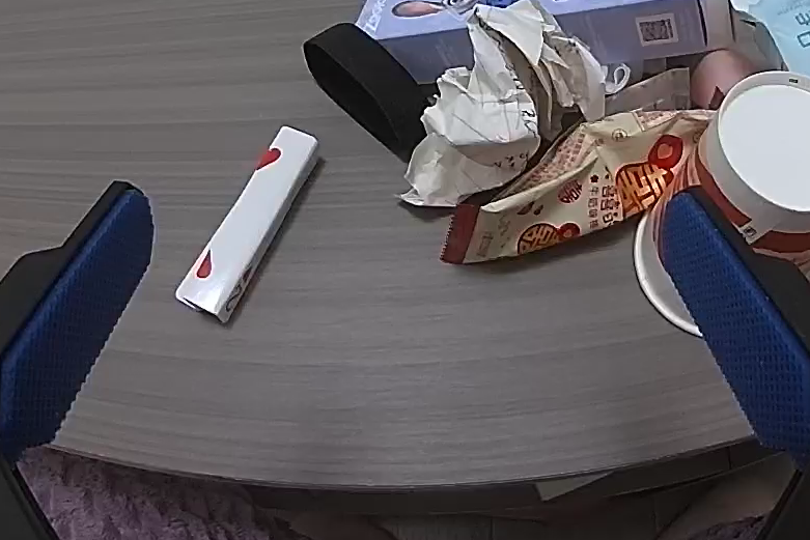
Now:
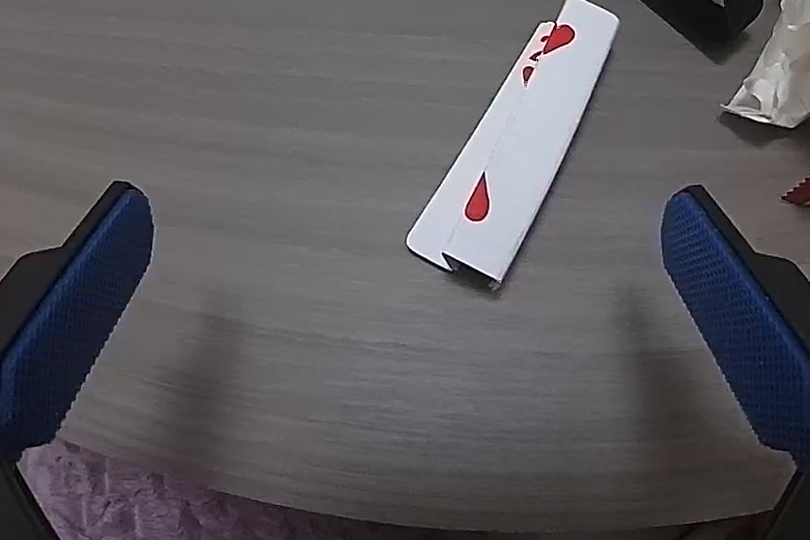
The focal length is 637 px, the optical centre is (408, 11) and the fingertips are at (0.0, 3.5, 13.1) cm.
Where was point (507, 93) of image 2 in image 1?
[243, 196]
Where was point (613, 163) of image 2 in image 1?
[313, 239]
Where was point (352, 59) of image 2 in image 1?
[154, 179]
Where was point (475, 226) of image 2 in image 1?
[202, 282]
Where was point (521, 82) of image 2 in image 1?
[251, 188]
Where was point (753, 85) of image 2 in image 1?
[414, 178]
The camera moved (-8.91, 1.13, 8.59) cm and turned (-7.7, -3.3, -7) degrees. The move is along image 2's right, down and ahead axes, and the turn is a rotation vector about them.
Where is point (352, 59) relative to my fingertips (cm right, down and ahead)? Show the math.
Match in image 1: (154, 179)
Lens distortion: too large to triangulate
Estimated depth ~ 19.2 cm
Right of the camera = (x - centre x) * depth / focal length = (352 - 408) * 19.2 / 637 = -1.7 cm
Down from the camera = (y - centre y) * depth / focal length = (59 - 11) * 19.2 / 637 = 1.4 cm
Offset = (right, down, depth) - fingertips = (-1.7, 1.4, 19.2) - (0.0, 3.5, 13.1) = (-1.7, -2.1, 6.1) cm
Between the fingers? no
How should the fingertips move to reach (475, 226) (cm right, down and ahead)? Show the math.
Match in image 1: (202, 282)
Lens distortion: too large to triangulate
Estimated depth ~ 14.0 cm
Right of the camera ~ 1.5 cm
Down from the camera ~ 4.9 cm
Offset = (right, down, depth) - fingertips = (1.5, 4.9, 14.0) - (0.0, 3.5, 13.1) = (1.5, 1.4, 0.9) cm
Between the fingers? maybe
